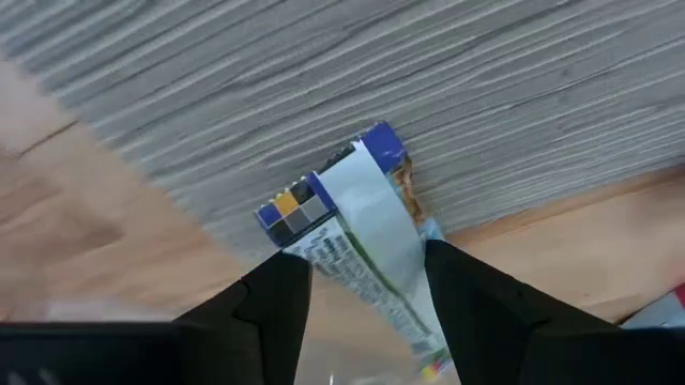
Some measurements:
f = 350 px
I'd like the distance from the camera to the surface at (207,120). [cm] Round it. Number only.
8
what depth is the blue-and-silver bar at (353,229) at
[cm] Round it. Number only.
9
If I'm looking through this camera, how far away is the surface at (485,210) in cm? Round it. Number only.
12
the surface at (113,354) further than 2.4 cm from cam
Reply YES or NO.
YES
